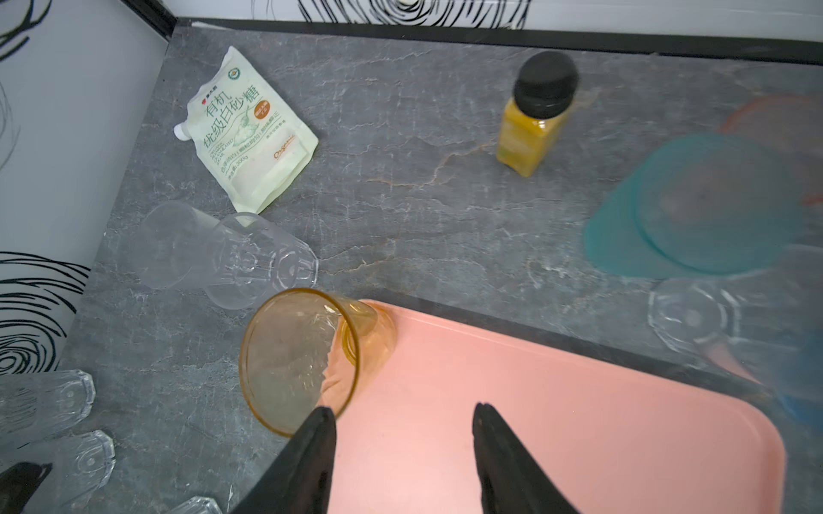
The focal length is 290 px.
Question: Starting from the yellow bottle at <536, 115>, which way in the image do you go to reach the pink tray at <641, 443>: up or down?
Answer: Down

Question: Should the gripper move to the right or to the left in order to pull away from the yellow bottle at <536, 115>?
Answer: Left

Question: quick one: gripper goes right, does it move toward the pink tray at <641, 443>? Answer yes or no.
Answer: Yes

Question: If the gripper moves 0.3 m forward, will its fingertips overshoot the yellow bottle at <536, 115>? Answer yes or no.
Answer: Yes

